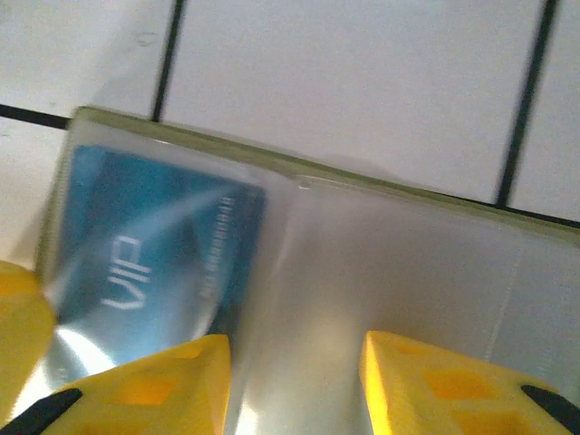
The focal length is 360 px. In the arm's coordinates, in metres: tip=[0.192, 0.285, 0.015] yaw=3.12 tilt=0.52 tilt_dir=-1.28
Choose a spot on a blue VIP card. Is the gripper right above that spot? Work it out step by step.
Blue VIP card: pixel (158, 239)
Going straight down, the gripper lands at: (299, 348)
Offset right in the picture ≈ -0.037 m
Offset up in the picture ≈ 0.030 m
Picture right, in the arm's axes = (cos(yaw), sin(yaw)) = (cos(3.12), sin(3.12)) = (-1.000, 0.022)
Picture up, in the arm's axes = (-sin(yaw), cos(yaw)) = (-0.022, -1.000)
Move = offset right · picture right + offset up · picture up = -0.037 · (-1.000, 0.022) + 0.030 · (-0.022, -1.000) = (0.036, -0.031) m
Goal = tip + move = (0.192, 0.285) + (0.036, -0.031) = (0.228, 0.254) m
Length of the move = √(0.036² + (-0.031)²) = 0.048 m
Lined up (within 0.02 m)? 0.048 ≥ 0.02, so no
